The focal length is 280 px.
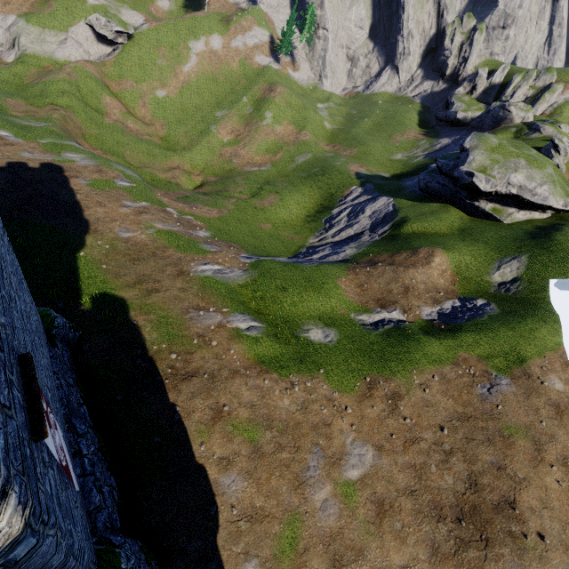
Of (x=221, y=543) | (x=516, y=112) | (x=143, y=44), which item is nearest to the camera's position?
(x=221, y=543)

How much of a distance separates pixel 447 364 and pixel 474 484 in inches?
256

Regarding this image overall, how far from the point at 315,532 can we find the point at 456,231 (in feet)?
96.5

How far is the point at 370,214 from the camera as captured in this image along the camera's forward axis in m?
36.6

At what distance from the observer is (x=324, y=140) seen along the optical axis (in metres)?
58.0

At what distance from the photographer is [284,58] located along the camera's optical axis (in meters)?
66.0

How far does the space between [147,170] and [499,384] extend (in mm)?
47541

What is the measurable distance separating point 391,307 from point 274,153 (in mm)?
41067

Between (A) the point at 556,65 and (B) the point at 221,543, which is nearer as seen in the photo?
(B) the point at 221,543

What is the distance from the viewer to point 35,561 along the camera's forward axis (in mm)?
3955

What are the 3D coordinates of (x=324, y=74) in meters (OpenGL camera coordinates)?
(9.64, 50.12, -67.81)

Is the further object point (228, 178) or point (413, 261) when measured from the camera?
point (228, 178)

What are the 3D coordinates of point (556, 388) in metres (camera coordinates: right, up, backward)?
(16.17, -6.17, -16.94)

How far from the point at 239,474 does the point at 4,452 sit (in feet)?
35.8

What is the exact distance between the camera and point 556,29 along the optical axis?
76.6 metres

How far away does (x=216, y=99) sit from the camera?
57.3 m

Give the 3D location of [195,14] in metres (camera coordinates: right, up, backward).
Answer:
(-18.39, 55.54, -58.56)

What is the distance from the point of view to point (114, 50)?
2066 inches

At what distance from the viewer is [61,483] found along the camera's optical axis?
228 inches

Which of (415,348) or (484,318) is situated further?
(484,318)

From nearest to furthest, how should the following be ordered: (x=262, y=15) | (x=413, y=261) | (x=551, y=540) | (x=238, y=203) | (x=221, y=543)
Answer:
(x=221, y=543) → (x=551, y=540) → (x=413, y=261) → (x=238, y=203) → (x=262, y=15)

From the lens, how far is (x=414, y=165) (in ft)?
162

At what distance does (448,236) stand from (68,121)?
50.7m
